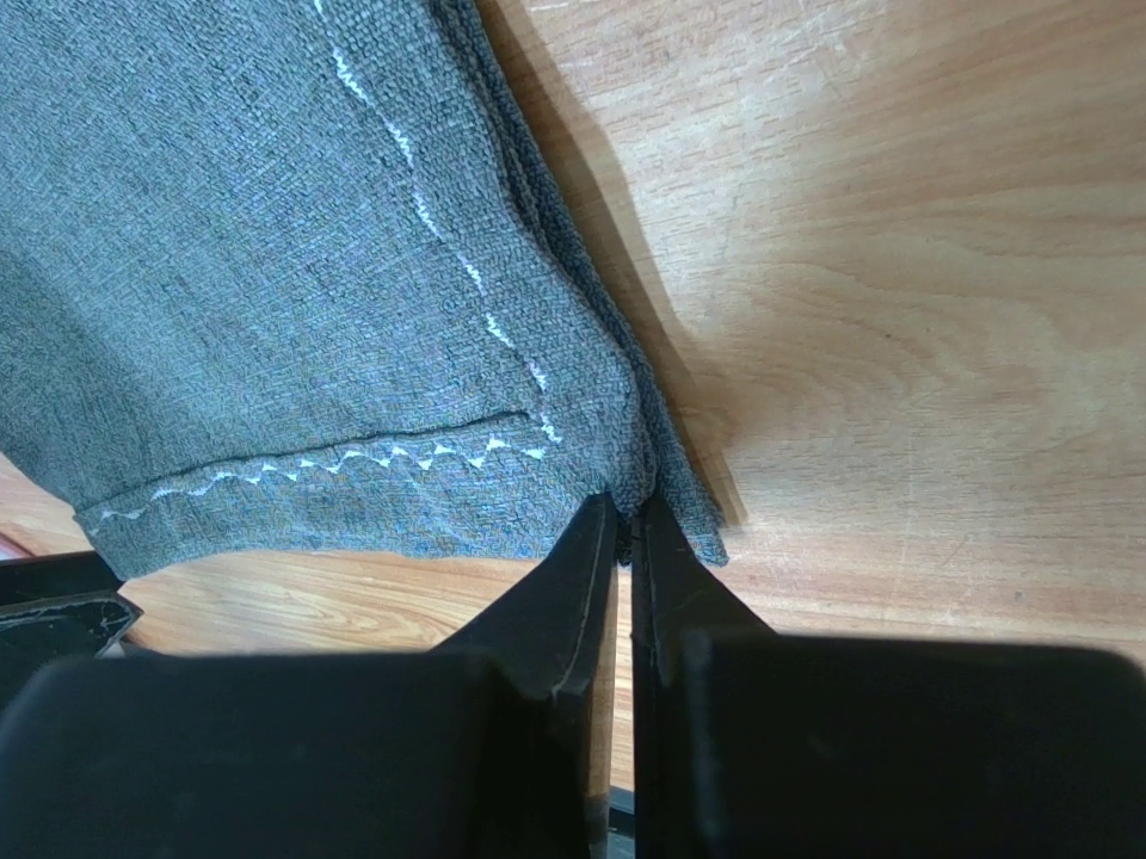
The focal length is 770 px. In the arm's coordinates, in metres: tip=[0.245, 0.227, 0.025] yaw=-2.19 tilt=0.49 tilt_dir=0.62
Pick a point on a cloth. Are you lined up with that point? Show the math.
Cloth: pixel (236, 284)
Spot straight below the gripper: (646, 475)
Error right in the image ≈ -0.103 m
Error up in the image ≈ 0.021 m
Image right, in the arm's axes = (cos(yaw), sin(yaw)) = (cos(-2.19), sin(-2.19)) = (-0.580, -0.814)
Image up, in the arm's axes = (-sin(yaw), cos(yaw)) = (0.814, -0.580)
Move = error right · image right + error up · image up = -0.103 · (-0.580, -0.814) + 0.021 · (0.814, -0.580) = (0.077, 0.072) m
New position = tip + move = (0.245, 0.227) + (0.077, 0.072) = (0.322, 0.299) m
Length of the move = √(0.077² + 0.072²) = 0.105 m
Lined up (within 0.02 m)? 0.105 ≥ 0.02, so no
